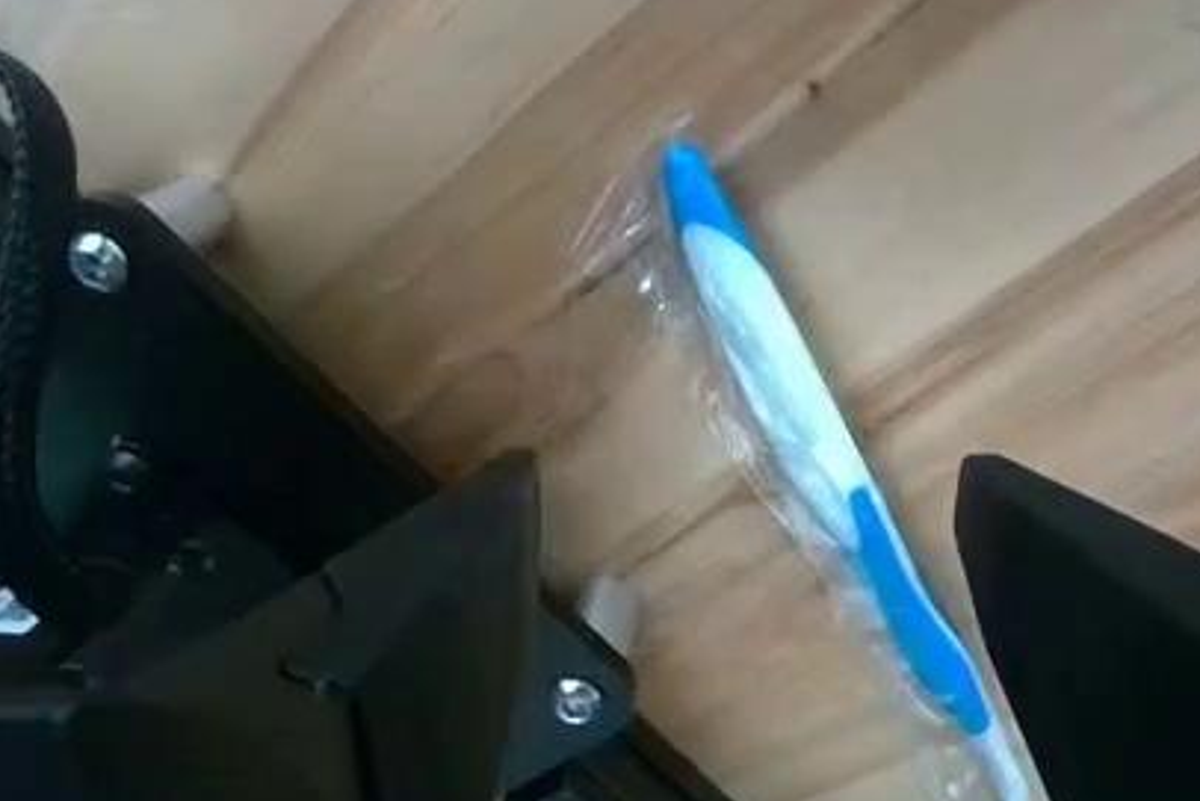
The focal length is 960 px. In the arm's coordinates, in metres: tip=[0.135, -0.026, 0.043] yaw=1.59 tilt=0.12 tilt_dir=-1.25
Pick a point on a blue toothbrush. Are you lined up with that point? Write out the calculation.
Blue toothbrush: pixel (746, 311)
Spot straight below the gripper: (757, 352)
Offset right in the image ≈ -0.002 m
Offset up in the image ≈ 0.006 m
Image right, in the arm's axes = (cos(yaw), sin(yaw)) = (cos(1.59), sin(1.59)) = (-0.019, 1.000)
Image up, in the arm's axes = (-sin(yaw), cos(yaw)) = (-1.000, -0.019)
Move = offset right · image right + offset up · image up = -0.002 · (-0.019, 1.000) + 0.006 · (-1.000, -0.019) = (-0.006, -0.002) m
Target = tip + move = (0.135, -0.026) + (-0.006, -0.002) = (0.129, -0.028) m
Distance to move = √((-0.006)² + (-0.002)²) = 0.006 m
Lined up (within 0.02 m)? 0.006 < 0.02, so yes
